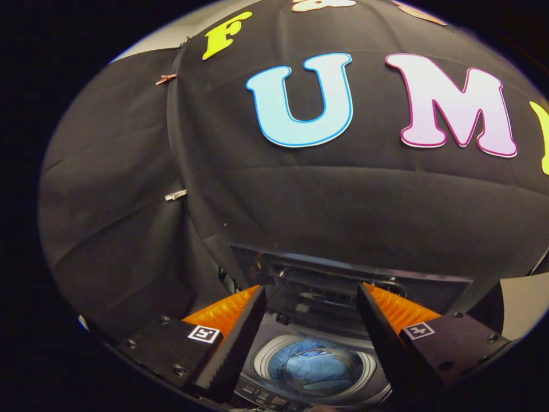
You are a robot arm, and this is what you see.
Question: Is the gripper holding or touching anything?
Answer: Nothing that can be seen

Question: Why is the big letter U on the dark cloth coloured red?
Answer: The letter U isn't red; it is light blue with a darker blue edge.

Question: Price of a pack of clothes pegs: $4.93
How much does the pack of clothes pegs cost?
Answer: $4.93

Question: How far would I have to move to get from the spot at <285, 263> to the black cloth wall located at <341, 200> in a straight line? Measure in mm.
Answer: 320 millimetres

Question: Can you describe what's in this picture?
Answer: A wide-angle view shows a gripper with two dark and orange fingers in front of a black cloth hung with colourful letters, with a dark machine-like object with a round blue part below.

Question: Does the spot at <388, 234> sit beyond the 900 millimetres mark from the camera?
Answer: no

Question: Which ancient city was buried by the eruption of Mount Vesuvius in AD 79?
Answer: The Roman city of Pompeii was buried by that eruption.

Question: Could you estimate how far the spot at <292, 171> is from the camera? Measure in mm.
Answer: 545 millimetres

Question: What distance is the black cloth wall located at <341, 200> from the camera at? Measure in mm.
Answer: 499 millimetres

